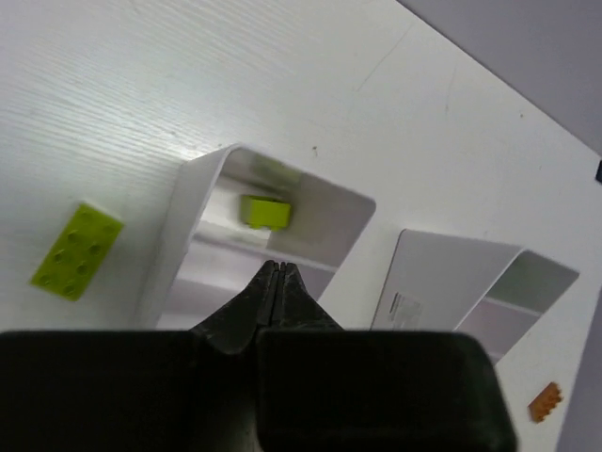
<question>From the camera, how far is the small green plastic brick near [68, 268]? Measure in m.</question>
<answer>0.252 meters</answer>
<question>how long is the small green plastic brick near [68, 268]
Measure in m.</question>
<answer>0.064 meters</answer>
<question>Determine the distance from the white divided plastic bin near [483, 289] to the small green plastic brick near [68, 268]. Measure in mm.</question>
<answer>312 millimeters</answer>
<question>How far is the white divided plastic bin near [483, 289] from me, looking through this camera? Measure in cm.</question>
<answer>29.5 centimeters</answer>
